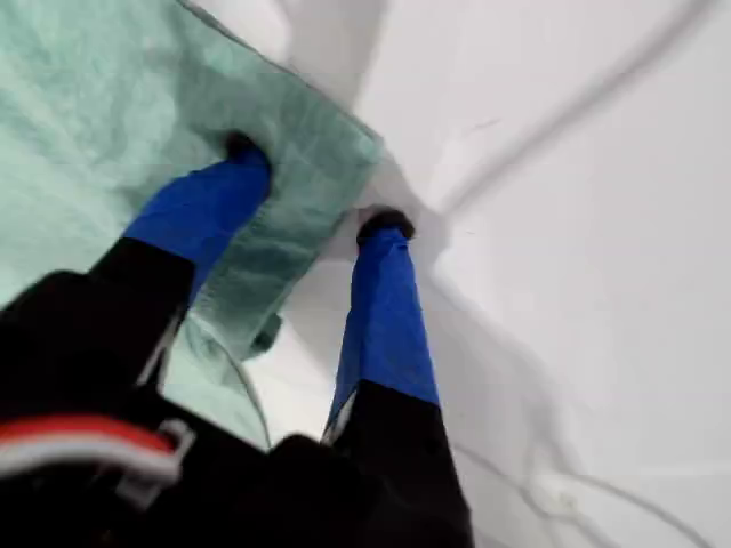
3D distance between the surface at <498, 175> and the surface at <728, 279>:
0.076 m
distance camera to the surface at <682, 63>:
0.145 m
the surface at <728, 279> depth value:
0.173 m
the surface at <478, 332> depth value:
0.216 m
farther target (the surface at <471, 264>, the surface at <699, 166>):
the surface at <471, 264>
which farther the surface at <498, 175> or the surface at <600, 478>:
the surface at <600, 478>
